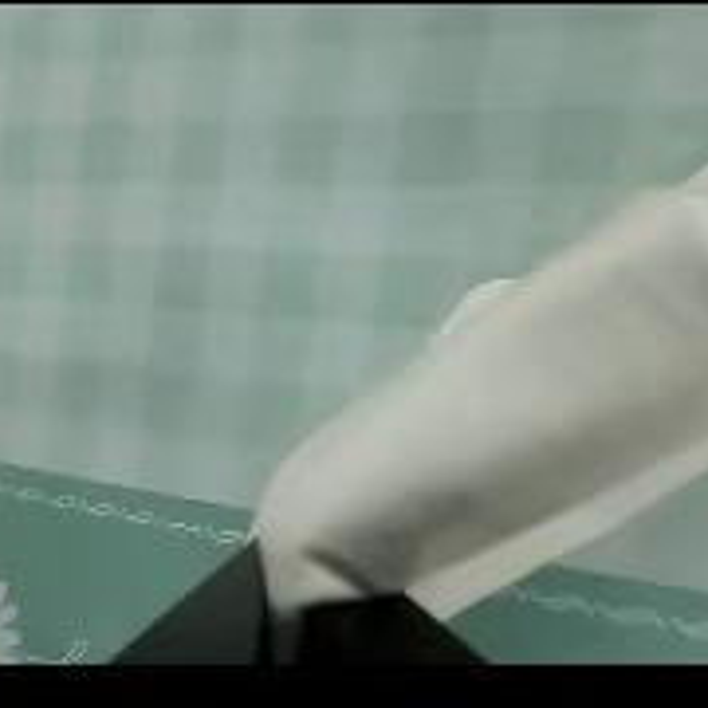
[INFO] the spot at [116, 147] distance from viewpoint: 59.4 centimeters
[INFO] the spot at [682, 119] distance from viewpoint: 44.5 centimeters
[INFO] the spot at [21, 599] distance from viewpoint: 63.3 centimeters
